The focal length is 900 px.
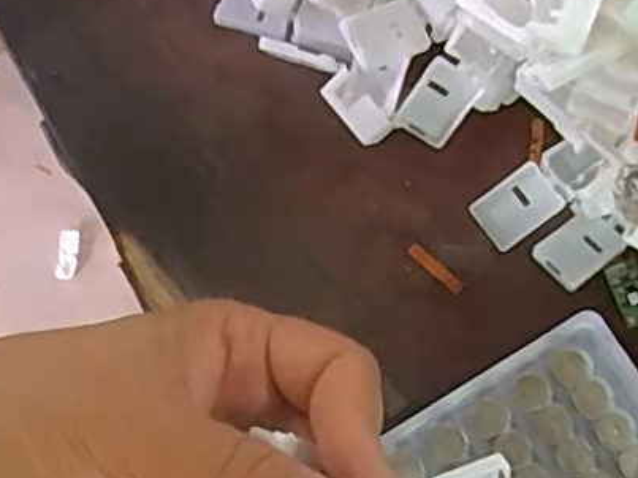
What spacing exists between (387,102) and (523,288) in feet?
0.256

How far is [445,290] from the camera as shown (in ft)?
0.995

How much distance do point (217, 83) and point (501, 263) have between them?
0.390ft

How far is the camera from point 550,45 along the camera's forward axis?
0.251 metres

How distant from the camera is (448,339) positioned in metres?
0.300

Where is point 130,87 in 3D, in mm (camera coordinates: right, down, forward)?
(-68, -54, 325)

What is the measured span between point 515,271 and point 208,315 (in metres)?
0.112

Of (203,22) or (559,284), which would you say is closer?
(559,284)

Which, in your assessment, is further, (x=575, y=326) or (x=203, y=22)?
(x=203, y=22)

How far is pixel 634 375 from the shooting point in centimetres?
28.4

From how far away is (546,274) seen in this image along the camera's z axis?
11.73 inches

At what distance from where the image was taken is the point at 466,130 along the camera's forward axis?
315 mm

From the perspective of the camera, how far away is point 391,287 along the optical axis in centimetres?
30.4

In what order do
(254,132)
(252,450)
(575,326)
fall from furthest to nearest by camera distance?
(254,132)
(575,326)
(252,450)

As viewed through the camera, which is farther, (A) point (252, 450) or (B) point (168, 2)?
(B) point (168, 2)

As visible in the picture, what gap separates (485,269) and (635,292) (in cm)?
4.9

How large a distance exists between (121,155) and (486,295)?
0.137 metres

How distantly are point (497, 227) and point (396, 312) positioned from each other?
0.045m

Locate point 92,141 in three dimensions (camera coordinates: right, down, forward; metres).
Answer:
(-0.081, -0.035, 0.324)

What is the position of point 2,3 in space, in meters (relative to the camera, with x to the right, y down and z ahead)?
(-0.115, -0.086, 0.330)

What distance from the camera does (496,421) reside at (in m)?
0.277

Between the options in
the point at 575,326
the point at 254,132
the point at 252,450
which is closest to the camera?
the point at 252,450

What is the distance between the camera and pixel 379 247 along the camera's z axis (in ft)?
1.001
